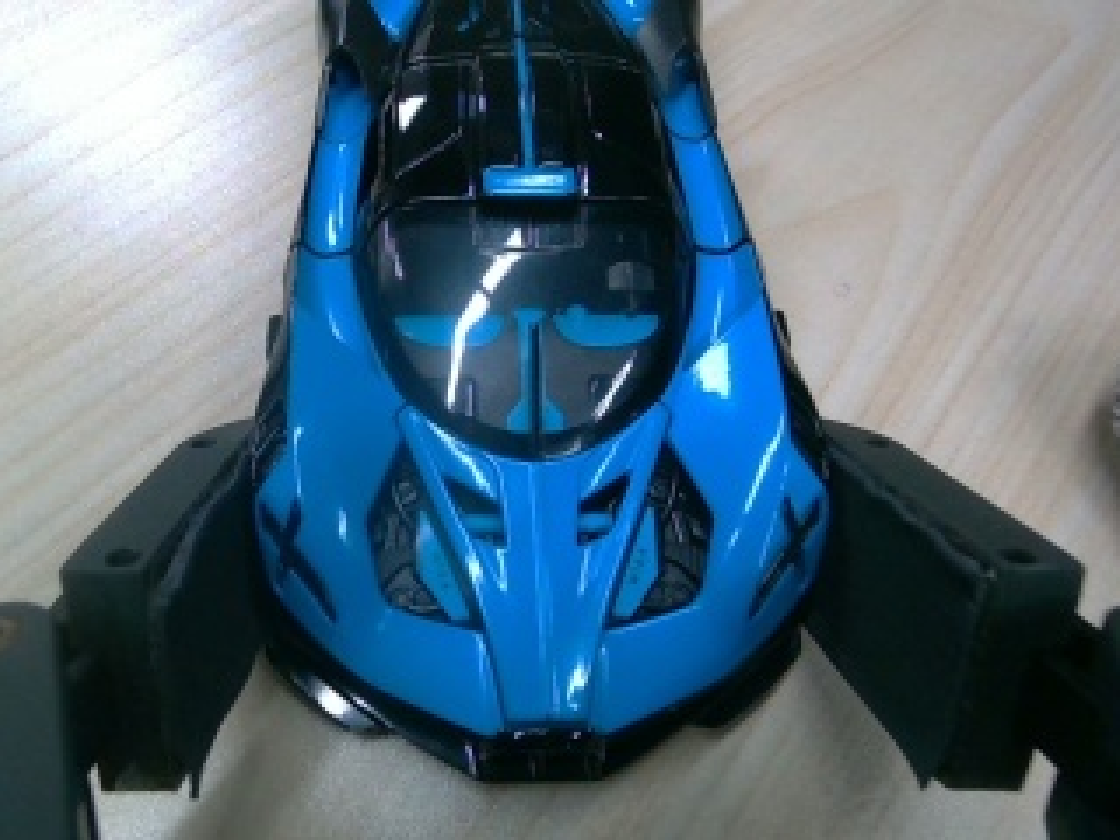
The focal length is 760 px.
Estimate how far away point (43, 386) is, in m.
0.122
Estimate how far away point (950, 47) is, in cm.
16.5
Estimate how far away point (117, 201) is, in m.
0.142
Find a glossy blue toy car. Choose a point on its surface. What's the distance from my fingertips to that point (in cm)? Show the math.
Where the fingertips would meet: pixel (520, 470), depth: about 11.4 cm
Glossy blue toy car: pixel (540, 463), depth: about 7.9 cm
Ahead = object depth - fingertip depth = 7.9 - 11.4 = -3.5 cm
Right of the fingertips: about -0.1 cm
Down from the fingertips: about -0.3 cm
Distance = sqrt(ahead^2 + right^2 + down^2) = sqrt((-3.5)^2 + (-0.1)^2 + (-0.3)^2) = 3.5 cm
